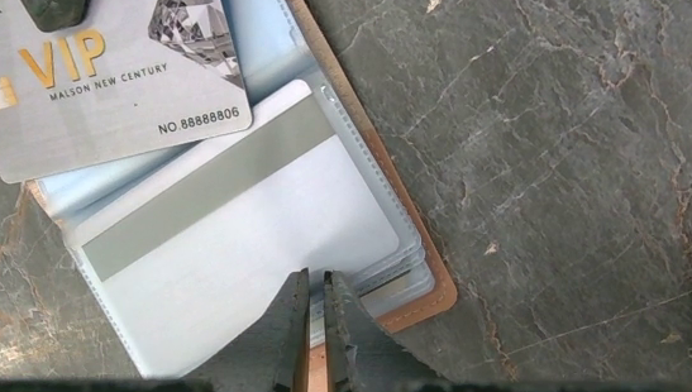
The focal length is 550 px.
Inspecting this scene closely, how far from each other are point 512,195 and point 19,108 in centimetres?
14.7

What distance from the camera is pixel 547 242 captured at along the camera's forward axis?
16.2 cm

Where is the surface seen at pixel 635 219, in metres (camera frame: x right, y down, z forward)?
(0.082, 0.007, 0.158)

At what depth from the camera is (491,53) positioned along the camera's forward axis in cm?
15.7

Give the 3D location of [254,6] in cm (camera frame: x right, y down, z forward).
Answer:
(-2.5, -5.1, 14.9)

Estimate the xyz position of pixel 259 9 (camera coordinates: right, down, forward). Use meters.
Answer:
(-0.023, -0.050, 0.149)

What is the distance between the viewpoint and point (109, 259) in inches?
6.36

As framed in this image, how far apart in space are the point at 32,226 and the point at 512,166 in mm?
160

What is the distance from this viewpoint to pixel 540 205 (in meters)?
0.161

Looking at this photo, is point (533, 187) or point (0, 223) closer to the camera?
point (533, 187)

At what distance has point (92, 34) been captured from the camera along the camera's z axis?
0.150 m

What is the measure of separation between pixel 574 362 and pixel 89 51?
0.168m

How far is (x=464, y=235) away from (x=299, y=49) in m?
0.072

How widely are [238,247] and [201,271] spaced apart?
1.4 cm

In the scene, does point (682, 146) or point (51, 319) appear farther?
point (51, 319)

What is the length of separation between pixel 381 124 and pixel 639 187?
7.5 cm

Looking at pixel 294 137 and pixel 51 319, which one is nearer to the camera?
pixel 294 137

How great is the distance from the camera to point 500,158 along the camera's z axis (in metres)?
0.161

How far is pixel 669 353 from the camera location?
16.2 cm

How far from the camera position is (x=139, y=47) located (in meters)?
0.149

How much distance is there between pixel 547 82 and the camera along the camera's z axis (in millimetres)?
156
